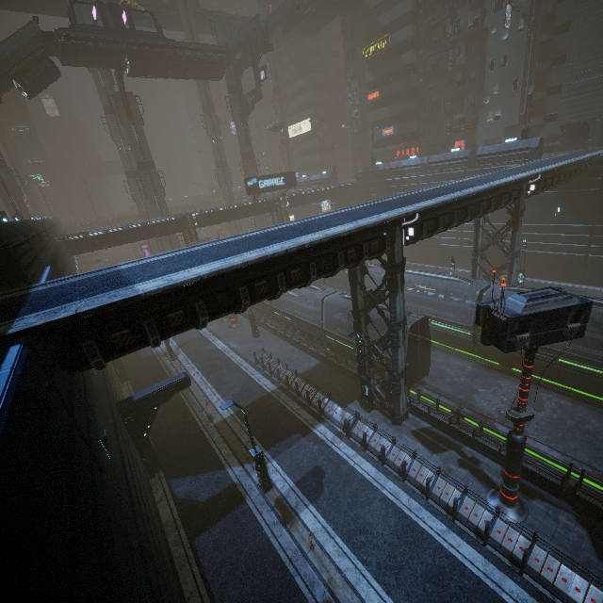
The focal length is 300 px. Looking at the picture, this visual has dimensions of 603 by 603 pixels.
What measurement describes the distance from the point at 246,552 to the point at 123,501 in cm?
651

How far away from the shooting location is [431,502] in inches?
520

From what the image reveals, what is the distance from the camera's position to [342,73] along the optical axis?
67.6m

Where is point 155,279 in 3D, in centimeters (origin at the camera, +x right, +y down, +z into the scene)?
(-362, -55, 751)

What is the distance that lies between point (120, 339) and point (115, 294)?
1.29 m

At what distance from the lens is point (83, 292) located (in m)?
7.38

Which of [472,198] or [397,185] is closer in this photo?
[472,198]

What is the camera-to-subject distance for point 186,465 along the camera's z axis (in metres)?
17.0

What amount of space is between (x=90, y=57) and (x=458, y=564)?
50.6m

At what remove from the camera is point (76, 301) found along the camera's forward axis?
6.67 metres

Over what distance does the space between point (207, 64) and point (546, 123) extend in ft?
144

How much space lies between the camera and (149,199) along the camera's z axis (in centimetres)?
4209

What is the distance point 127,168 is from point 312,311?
1603 inches

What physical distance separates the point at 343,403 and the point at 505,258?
29023 millimetres

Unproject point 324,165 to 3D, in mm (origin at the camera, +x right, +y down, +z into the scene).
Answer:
(5398, -31835, 70500)

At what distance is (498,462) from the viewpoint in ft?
47.0

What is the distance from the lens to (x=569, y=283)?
30812mm

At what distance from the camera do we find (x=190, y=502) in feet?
49.0

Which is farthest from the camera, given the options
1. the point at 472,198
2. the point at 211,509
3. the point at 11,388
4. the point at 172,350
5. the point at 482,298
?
the point at 172,350

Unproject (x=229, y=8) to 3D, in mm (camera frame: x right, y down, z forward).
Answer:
(-18408, -74714, 77000)

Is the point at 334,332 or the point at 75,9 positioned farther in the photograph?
the point at 75,9

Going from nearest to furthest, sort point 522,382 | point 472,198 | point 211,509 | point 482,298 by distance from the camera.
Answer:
point 522,382 → point 211,509 → point 472,198 → point 482,298

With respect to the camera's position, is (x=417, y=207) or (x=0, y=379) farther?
(x=417, y=207)
